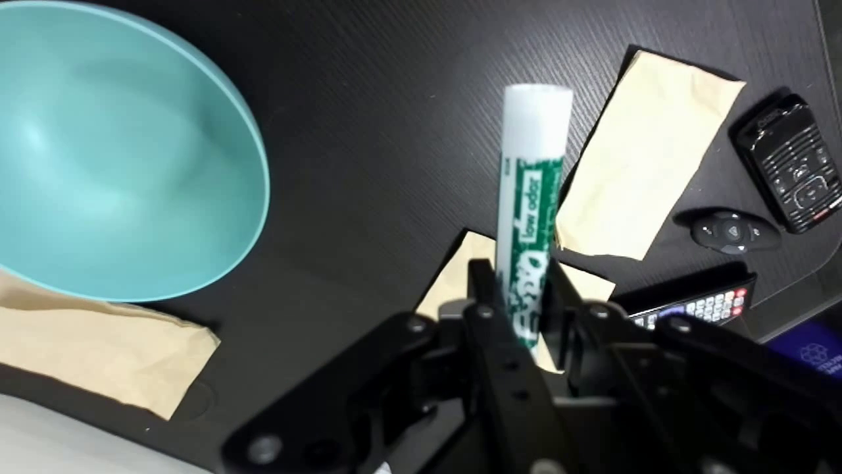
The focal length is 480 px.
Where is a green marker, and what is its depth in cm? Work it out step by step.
Position in the image: (529, 218)
Endpoints: (497, 215), (554, 223)
Size in pixels = √((554 - 497)² + (223 - 215)²) = 58 px
Real size ≈ 1.7 cm
Depth = focal length × real size / size in pixels = 480 × 1.7 / 58 = 14.1 cm
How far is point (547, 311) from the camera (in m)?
0.15
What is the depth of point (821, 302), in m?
0.53
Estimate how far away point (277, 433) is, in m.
0.09
